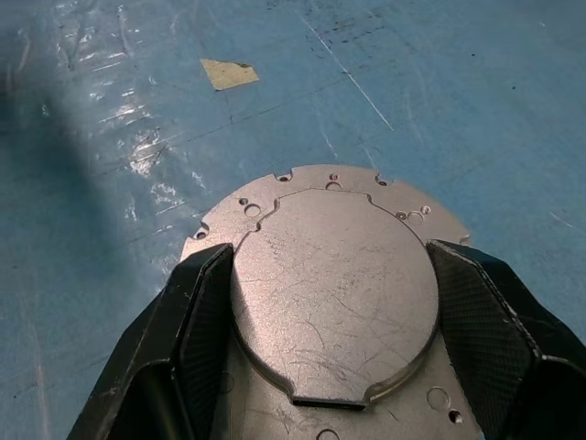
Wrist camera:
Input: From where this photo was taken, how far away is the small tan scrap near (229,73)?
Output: 19.7 cm
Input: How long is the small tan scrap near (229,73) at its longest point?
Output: 2.9 cm
